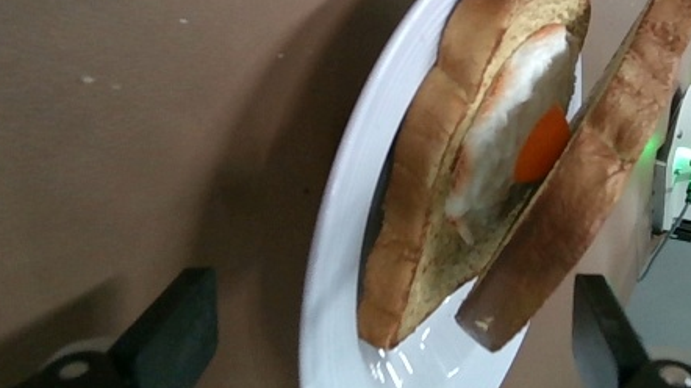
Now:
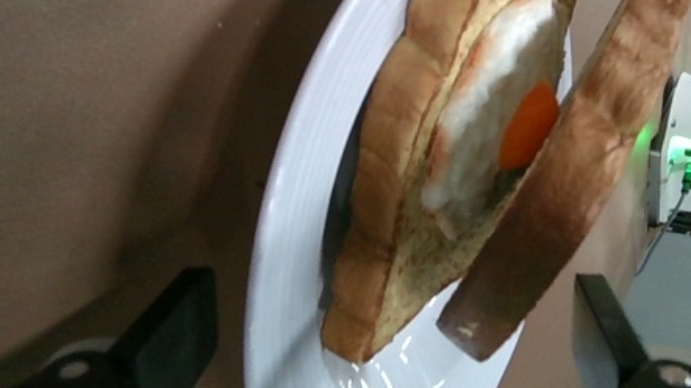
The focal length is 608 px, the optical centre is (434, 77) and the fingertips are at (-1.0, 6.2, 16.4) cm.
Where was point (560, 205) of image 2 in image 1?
[567, 220]
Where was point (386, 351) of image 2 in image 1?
[409, 340]
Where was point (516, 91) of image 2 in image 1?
[531, 115]
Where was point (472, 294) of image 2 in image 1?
[488, 293]
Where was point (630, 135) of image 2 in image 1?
[630, 161]
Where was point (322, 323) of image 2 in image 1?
[356, 313]
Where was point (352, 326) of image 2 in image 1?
[381, 317]
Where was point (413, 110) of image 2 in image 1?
[442, 131]
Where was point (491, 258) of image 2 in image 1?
[506, 263]
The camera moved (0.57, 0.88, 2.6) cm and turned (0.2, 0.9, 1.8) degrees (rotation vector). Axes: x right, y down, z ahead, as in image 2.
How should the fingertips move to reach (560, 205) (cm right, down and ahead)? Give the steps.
Match in image 1: (567, 220)
Lens distortion: small, but there's too little parallax to triangulate reliably
Estimated depth: about 14.8 cm
Right of the camera = (x - centre x) * depth / focal length = (560 - 434) * 14.8 / 608 = 3.1 cm
Down from the camera = (y - centre y) * depth / focal length = (205 - 77) * 14.8 / 608 = 3.1 cm
Offset = (right, down, depth) - fingertips = (3.1, 3.1, 14.8) - (-1.0, 6.2, 16.4) = (4.1, -3.1, -1.6) cm
Would closing now pinch that exact spot? no
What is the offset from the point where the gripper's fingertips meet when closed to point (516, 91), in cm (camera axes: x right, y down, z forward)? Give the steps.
Match in image 1: (531, 115)
Lens distortion: small
Corrected for the turn = (531, 115) rotated by (-0.2, -0.9, -1.8) degrees = (522, 114)
Parallax in y = 114 - 91 = 23 px
Pixels from centre = 114 - 77 = 37 px
Depth = (focal length * move down - pixels from centre * move ahead) / parallax = (608 * 0.88 - 37 * 2.6) / 23 = (535.04 - 96.2) / 23 = 438.84 / 23 = 19.1 cm
Right of the camera = (x - centre x) * depth / focal length = (516 - 434) * 19.1 / 608 = 2.6 cm
Down from the camera = (y - centre y) * depth / focal length = (91 - 77) * 19.1 / 608 = 0.4 cm
Offset = (right, down, depth) - fingertips = (2.6, 0.4, 19.1) - (-1.0, 6.2, 16.4) = (3.6, -5.8, 2.7) cm
Would closing now pinch that exact spot? no
